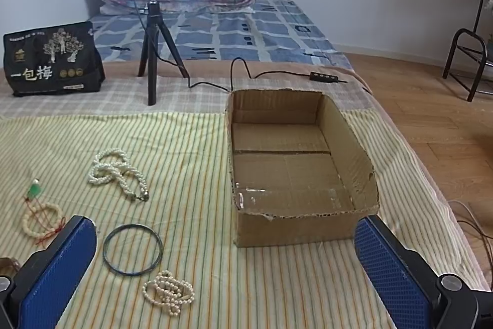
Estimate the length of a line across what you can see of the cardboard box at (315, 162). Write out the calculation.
Real span ≈ 19.2 cm
Endpoints: (230, 169), (370, 159)
Span in the image = sqrt((370 - 230)^2 + (169 - 159)^2) = 140 px
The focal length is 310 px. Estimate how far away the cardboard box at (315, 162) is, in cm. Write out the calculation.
Distance from the camera = focal length * real span / span in the image = 310 * 19.2 / 140 = 42.5 cm
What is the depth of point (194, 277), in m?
0.298
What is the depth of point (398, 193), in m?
0.397
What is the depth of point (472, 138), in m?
1.104
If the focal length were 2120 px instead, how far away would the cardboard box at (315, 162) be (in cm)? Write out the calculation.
Distance from the camera = focal length * real span / span in the image = 2120 * 19.2 / 140 = 290.7 cm
